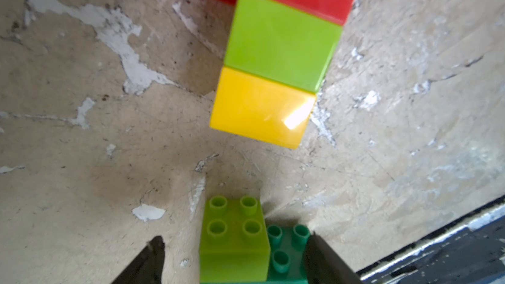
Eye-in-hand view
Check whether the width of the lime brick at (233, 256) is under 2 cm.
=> no
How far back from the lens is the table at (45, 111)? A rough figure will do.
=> 9 cm
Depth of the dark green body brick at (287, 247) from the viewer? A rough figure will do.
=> 11 cm
